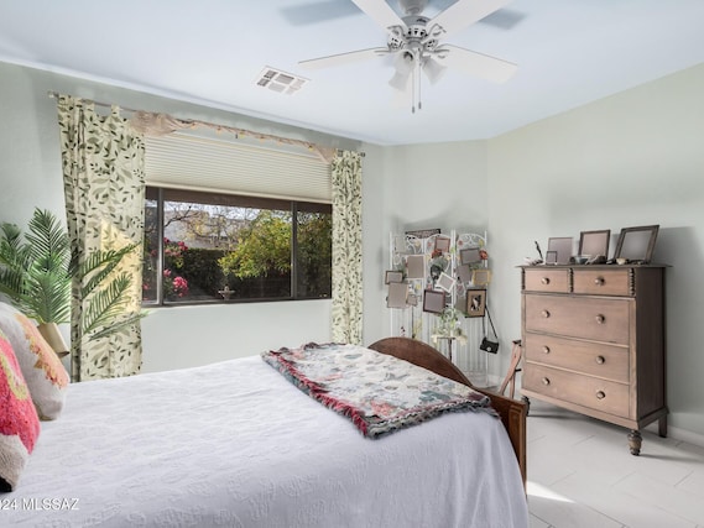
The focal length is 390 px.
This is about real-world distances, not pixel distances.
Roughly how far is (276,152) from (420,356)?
258 centimetres

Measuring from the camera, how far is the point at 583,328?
8.70 feet

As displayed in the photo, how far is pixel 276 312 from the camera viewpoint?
3839 millimetres

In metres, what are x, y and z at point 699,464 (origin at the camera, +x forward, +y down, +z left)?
(2.31, 1.24, -2.16)

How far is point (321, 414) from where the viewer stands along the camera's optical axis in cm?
147

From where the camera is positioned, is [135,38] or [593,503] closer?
[593,503]

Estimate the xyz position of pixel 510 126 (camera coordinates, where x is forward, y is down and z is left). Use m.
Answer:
(3.79, -1.36, -1.58)

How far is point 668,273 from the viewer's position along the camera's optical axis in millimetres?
2719

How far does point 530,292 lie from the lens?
300cm

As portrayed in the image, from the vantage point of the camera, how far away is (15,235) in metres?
2.68

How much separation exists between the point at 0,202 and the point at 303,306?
7.99 ft

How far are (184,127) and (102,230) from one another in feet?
3.49

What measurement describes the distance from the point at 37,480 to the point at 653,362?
3265 mm

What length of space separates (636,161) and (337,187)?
261 centimetres

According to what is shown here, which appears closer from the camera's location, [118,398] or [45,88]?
[118,398]

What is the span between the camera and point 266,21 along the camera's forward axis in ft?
7.31

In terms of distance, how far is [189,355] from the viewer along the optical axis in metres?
3.42

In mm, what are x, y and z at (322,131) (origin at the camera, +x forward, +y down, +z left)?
(4037, -1371, 301)

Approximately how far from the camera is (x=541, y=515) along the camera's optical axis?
189 centimetres

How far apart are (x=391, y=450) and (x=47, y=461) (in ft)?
3.34

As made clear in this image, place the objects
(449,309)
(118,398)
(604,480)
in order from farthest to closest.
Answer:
(449,309)
(604,480)
(118,398)

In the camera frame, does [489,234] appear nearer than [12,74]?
No

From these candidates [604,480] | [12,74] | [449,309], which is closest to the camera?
[604,480]
